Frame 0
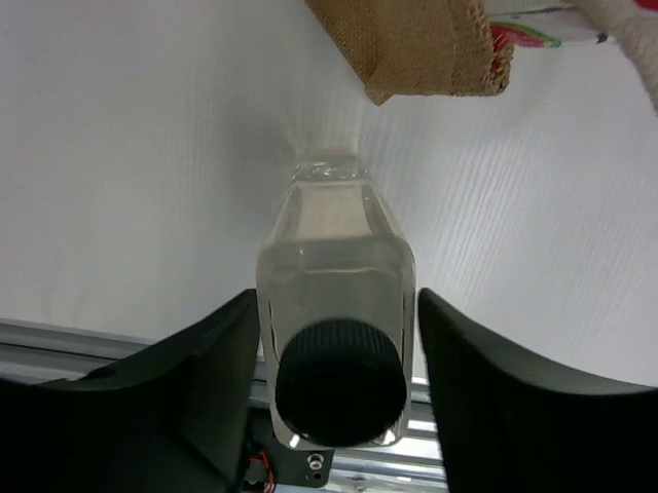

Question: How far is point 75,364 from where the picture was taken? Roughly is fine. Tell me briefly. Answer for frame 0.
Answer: Depth: 303 mm.

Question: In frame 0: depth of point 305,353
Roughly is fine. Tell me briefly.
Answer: It's roughly 104 mm from the lens.

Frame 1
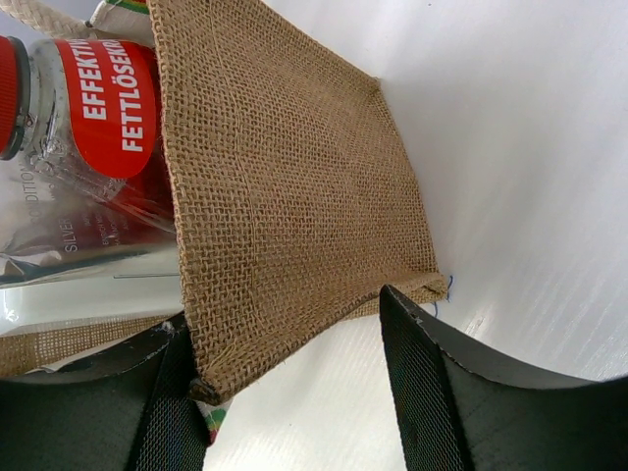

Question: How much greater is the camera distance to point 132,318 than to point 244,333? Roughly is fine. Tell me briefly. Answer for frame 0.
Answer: Close to 168 mm.

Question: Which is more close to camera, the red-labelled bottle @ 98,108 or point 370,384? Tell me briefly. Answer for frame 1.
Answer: The red-labelled bottle @ 98,108 is nearer.

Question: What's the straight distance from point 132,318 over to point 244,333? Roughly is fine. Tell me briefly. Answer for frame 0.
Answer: Best guess: 209 mm.

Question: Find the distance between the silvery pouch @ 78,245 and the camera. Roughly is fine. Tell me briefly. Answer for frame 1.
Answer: It's roughly 114 mm from the lens.

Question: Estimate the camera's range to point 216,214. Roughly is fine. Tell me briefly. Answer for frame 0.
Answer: The depth is 267 mm.

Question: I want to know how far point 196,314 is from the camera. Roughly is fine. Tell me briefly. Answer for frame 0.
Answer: Point 196,314 sits about 294 mm away.

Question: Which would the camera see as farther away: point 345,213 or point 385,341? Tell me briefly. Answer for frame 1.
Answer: Point 345,213 is the more distant one.

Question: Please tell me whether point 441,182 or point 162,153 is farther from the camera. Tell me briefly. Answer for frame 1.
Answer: Point 441,182 is deeper.

